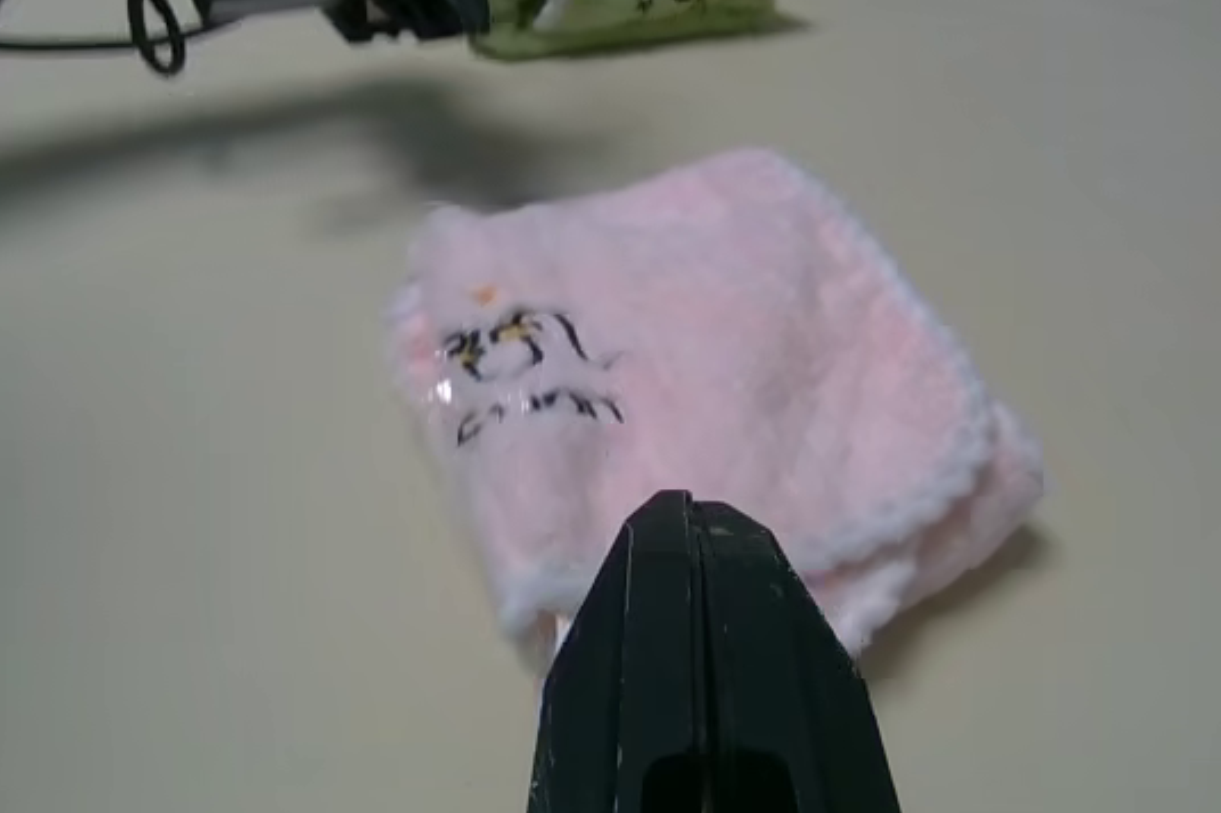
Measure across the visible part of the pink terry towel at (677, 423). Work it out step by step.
Physical size ~ 12.9 cm
Endpoints: (444, 469), (972, 367)
Apparent size = sqrt((972 - 444)**2 + (469 - 367)**2) = 538 px
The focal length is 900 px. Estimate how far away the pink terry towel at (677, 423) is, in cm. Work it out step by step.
Depth = focal length * physical size / apparent size = 900 * 12.9 / 538 = 21.6 cm
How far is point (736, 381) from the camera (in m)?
0.212
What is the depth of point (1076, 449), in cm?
24.8
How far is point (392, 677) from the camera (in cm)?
18.7
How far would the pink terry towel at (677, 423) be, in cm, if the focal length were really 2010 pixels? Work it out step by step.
Depth = focal length * physical size / apparent size = 2010 * 12.9 / 538 = 48.2 cm
